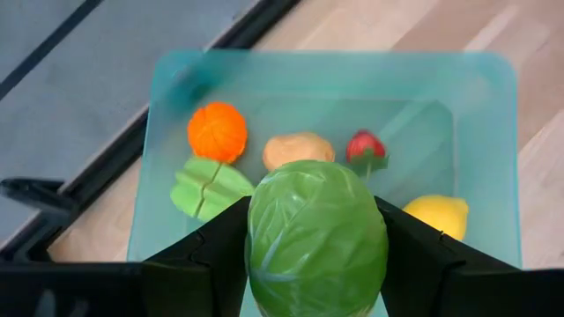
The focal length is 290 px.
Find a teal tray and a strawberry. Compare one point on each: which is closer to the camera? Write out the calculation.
Teal tray: at (432, 99), depth ≈ 25.3 cm
Strawberry: at (367, 158), depth ≈ 22.8 cm
Compare the depths: 22.8 < 25.3
Closer to the camera: strawberry
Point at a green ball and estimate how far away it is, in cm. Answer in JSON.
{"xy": [315, 255], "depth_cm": 7.0}
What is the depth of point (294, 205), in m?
0.07
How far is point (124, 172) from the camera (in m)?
0.28
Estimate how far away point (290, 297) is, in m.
0.07
